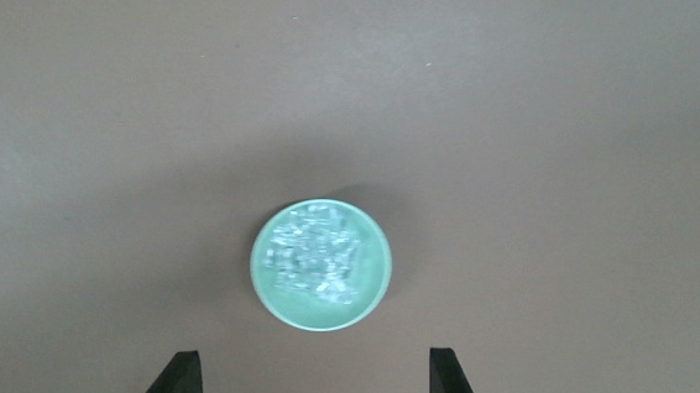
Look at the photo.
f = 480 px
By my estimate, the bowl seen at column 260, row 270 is 47.4 centimetres from the camera.
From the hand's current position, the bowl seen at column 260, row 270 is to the left.
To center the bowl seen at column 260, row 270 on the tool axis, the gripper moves 7.2 centimetres left and 5.4 centimetres down.
